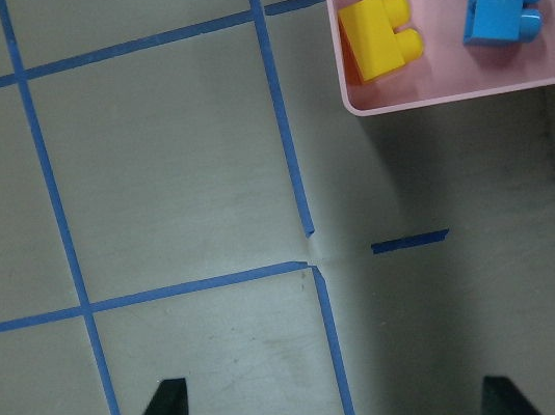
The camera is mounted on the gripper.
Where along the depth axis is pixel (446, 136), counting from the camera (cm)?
43.9

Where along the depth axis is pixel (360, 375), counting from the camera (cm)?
47.3

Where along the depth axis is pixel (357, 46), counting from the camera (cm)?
40.4

